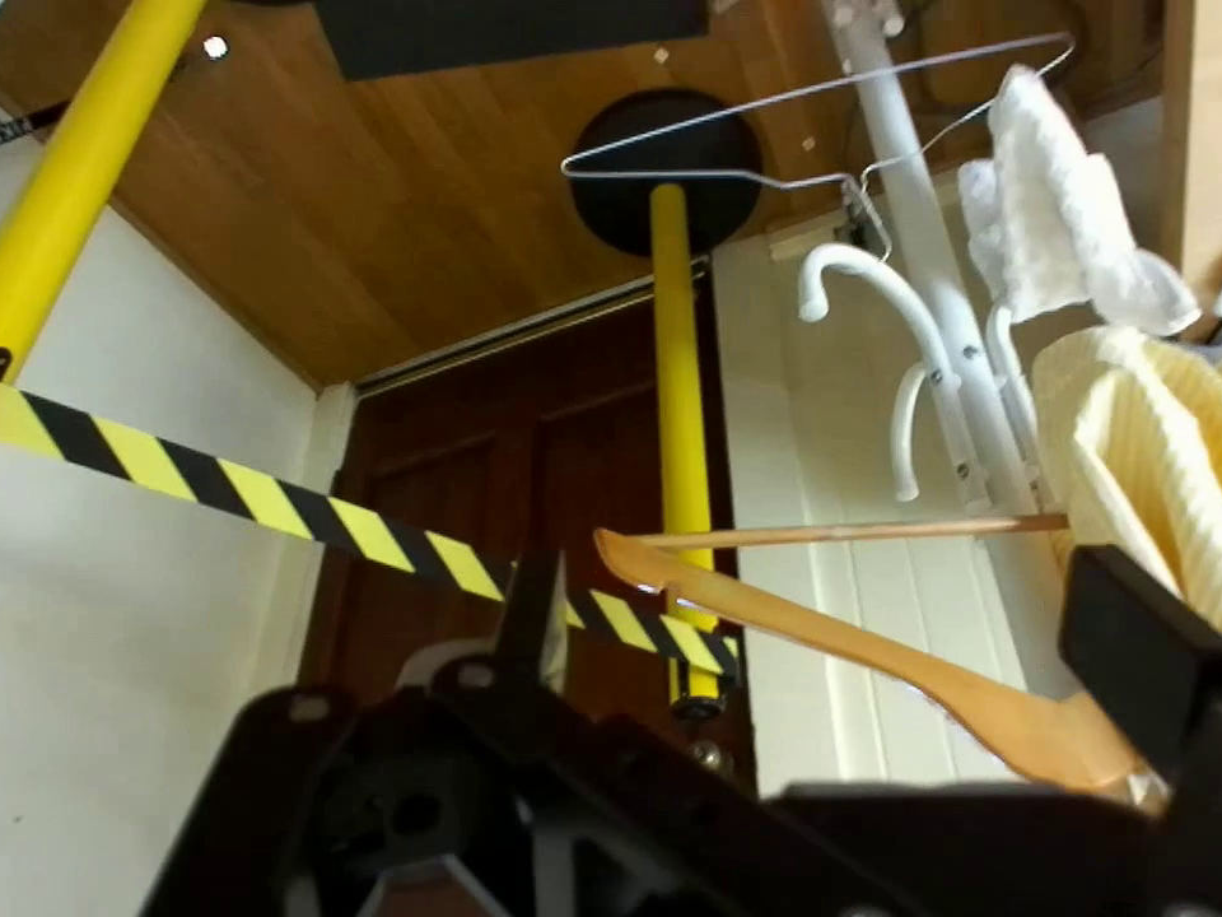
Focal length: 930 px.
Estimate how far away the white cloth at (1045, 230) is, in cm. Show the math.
Physical span ≈ 11.7 cm
Opposite edges: (980, 273), (1117, 185)
Span in the image = √((1117 - 980)² + (273 - 185)²) = 163 px
Distance from the camera = focal length · physical span / span in the image = 930 · 11.7 / 163 = 66.8 cm
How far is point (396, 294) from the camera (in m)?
1.899
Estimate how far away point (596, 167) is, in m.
1.644
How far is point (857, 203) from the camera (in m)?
1.689
